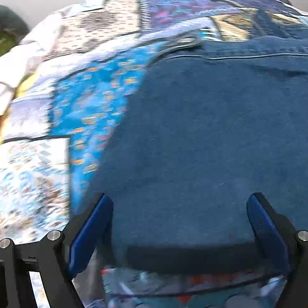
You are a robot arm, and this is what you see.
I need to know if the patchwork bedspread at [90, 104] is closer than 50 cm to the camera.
yes
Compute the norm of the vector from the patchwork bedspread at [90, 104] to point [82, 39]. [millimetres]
Around 243 mm, point to point.
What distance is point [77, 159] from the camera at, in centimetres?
I'd say 24.3 cm.
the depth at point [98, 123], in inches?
Maybe 10.1 in.
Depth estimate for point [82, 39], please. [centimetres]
Close to 38.1 cm.
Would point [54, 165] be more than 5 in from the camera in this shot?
yes
